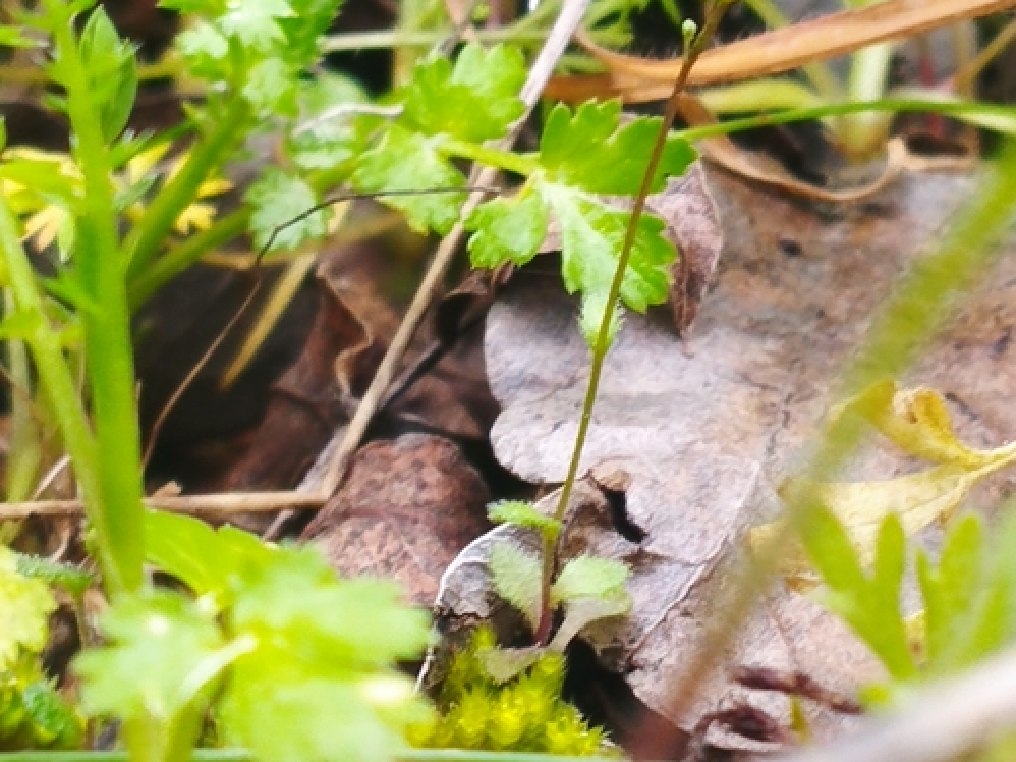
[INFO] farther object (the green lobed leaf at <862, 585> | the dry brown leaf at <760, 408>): the dry brown leaf
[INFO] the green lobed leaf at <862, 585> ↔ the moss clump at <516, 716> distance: 3.2 cm
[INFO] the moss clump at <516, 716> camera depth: 12.5 cm
